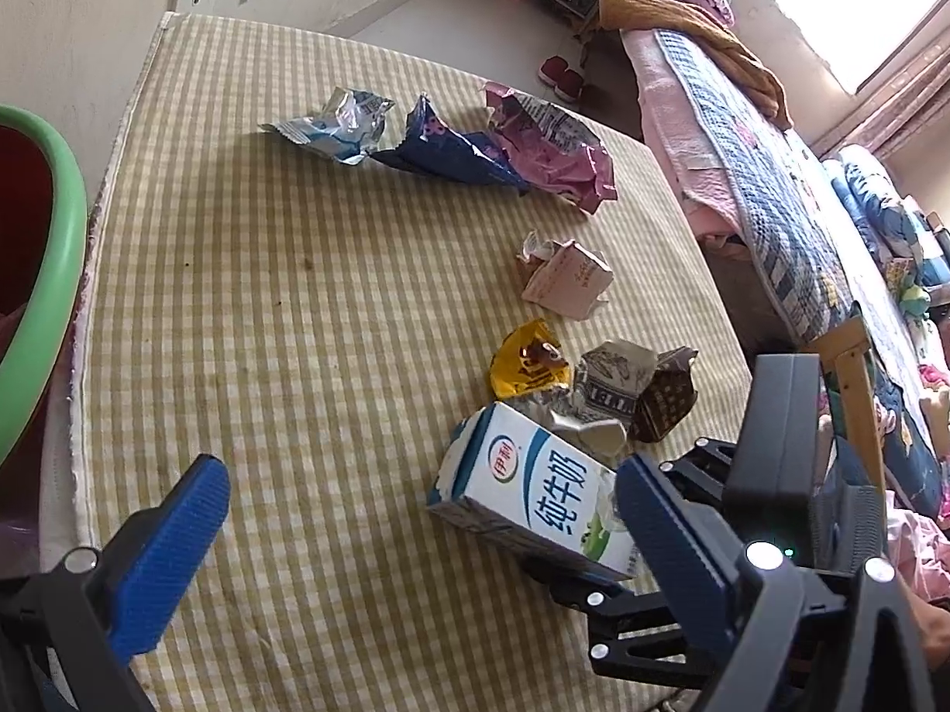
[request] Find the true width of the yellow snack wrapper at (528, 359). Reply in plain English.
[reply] Close to 41 mm.
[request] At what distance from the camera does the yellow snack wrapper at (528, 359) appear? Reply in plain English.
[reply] The camera is 260 mm from the yellow snack wrapper at (528, 359).
